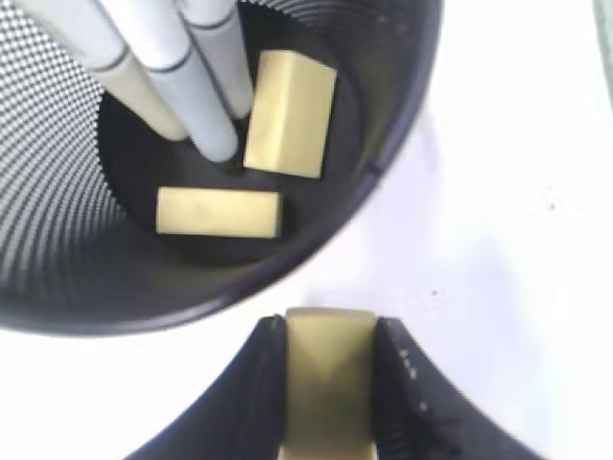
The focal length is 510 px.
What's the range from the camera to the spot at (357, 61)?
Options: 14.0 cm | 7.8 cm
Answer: 14.0 cm
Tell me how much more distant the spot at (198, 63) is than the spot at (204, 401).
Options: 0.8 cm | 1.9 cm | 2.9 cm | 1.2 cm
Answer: 2.9 cm
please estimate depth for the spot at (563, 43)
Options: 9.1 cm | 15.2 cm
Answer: 15.2 cm
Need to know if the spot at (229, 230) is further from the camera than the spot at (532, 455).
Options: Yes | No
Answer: Yes
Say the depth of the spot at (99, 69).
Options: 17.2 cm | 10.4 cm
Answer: 10.4 cm
